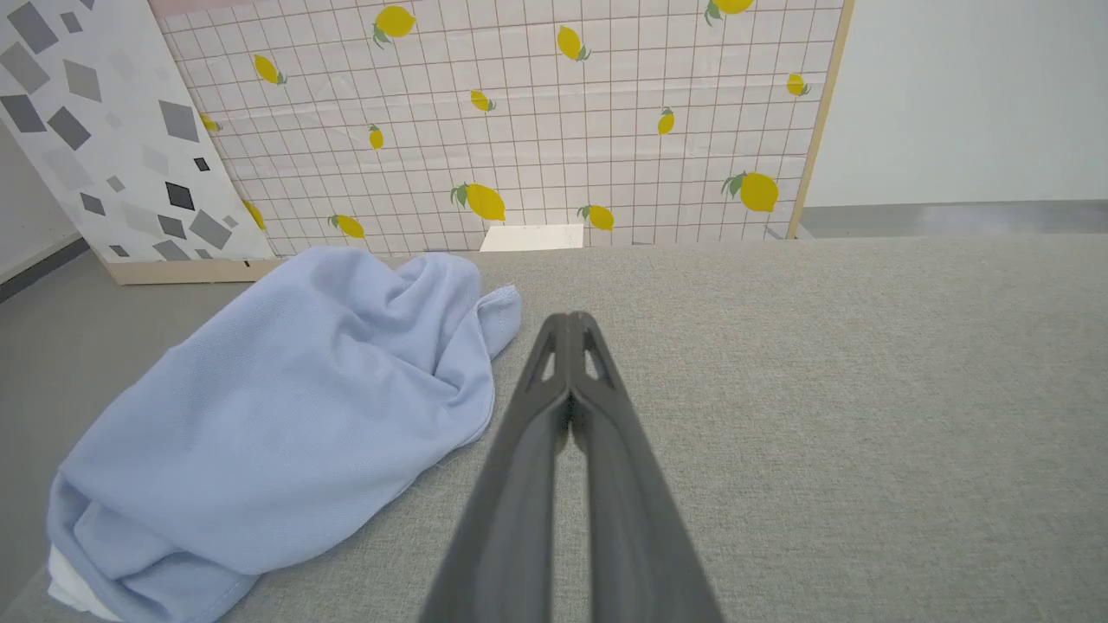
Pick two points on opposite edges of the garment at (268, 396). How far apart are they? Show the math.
True size ~ 12.8 cm
Edges: (210, 320), (365, 522)
Size in pixels = sqrt((365 - 210)**2 + (522 - 320)**2) = 255 px
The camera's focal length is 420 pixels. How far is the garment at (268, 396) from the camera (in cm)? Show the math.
Distance = focal length * true size / size in pixels = 420 * 12.8 / 255 = 21.1 cm
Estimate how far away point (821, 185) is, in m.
1.069
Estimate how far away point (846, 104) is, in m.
0.951
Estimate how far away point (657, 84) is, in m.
0.792
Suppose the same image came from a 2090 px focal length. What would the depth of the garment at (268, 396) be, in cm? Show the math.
Distance = focal length * true size / size in pixels = 2090 * 12.8 / 255 = 104.9 cm
